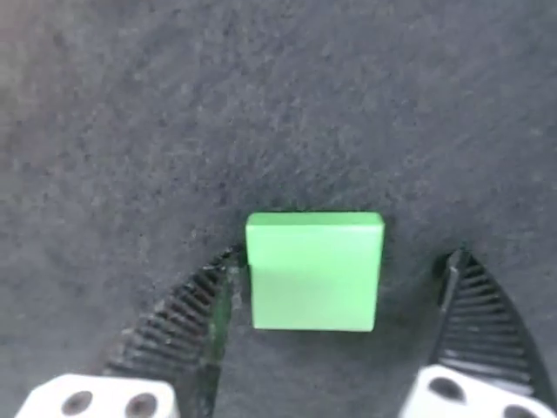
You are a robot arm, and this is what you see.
[INFO] the green square at pixel (314, 271) depth value: 12 cm
[INFO] point (221, 189) depth (from camera): 12 cm
[INFO] distance from camera to point (123, 26): 10 cm
[INFO] point (106, 192)–point (359, 278) distance: 8 cm
[INFO] camera-to-point (377, 306) distance: 13 cm
[INFO] distance from camera to point (359, 278): 12 cm
[INFO] distance the green square at pixel (314, 271) to point (221, 189): 4 cm
[INFO] depth of point (62, 54): 10 cm
